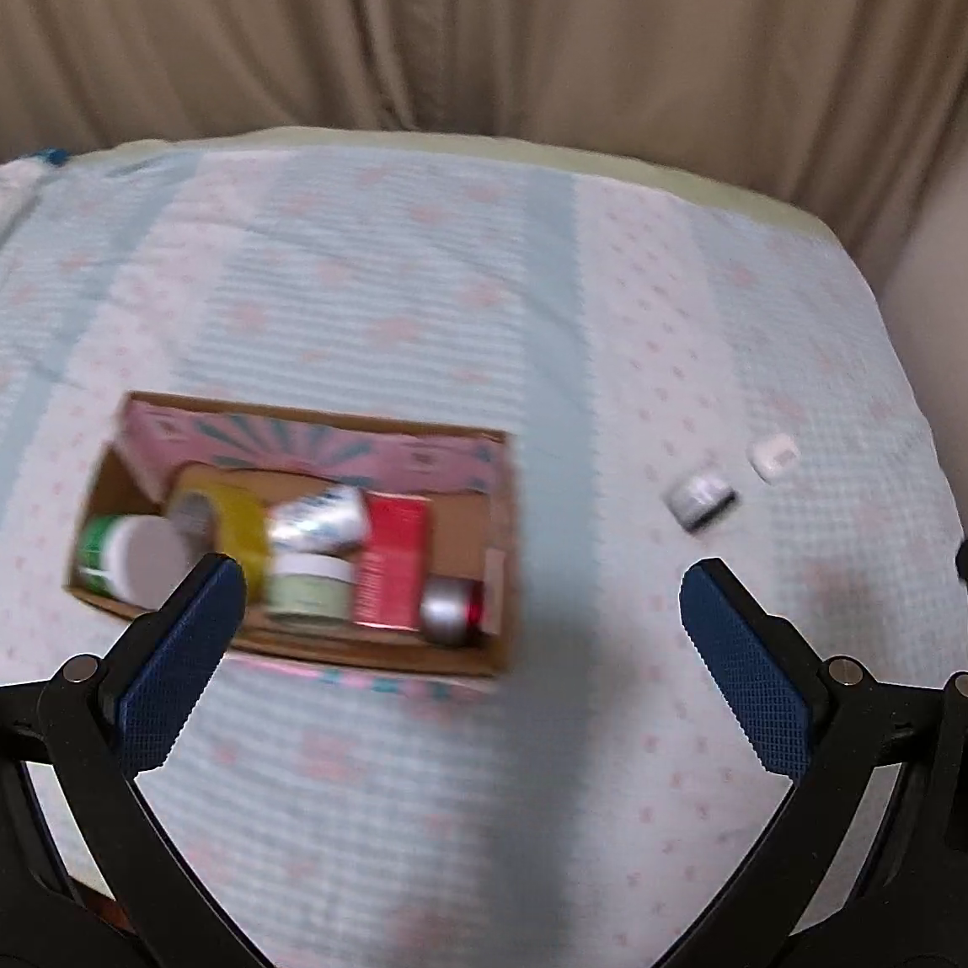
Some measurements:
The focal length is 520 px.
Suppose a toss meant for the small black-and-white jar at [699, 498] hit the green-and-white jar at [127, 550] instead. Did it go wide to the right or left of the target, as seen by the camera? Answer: left
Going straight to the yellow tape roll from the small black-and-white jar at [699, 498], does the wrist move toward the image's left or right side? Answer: left
